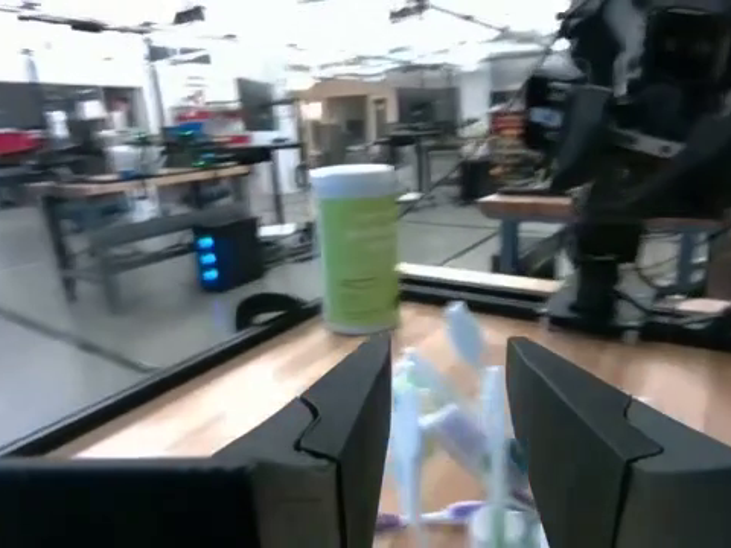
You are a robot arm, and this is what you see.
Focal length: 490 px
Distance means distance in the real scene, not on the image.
Measured point to point, pixel (128, 321) and pixel (247, 288) are 0.7 m apart.
Out of pixel (224, 267) and pixel (410, 105), the one further from the camera is pixel (410, 105).
The distance from the camera to pixel (61, 288) is 3.5 m.
Between pixel (128, 321) and pixel (54, 69), the greater distance from the camera belongs to pixel (54, 69).
Pixel (224, 267) and pixel (430, 213) sit about 2.4 m from each other.
Of pixel (430, 213) and pixel (247, 288), the shallower in depth is pixel (247, 288).
